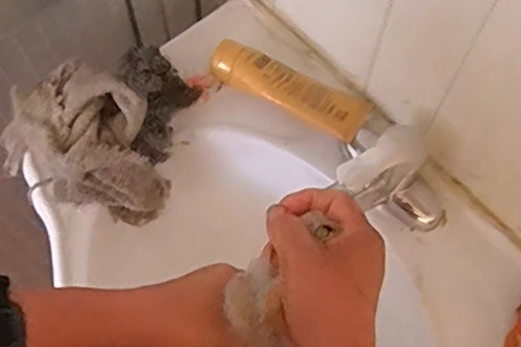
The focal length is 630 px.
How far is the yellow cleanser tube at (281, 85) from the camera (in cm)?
69.0
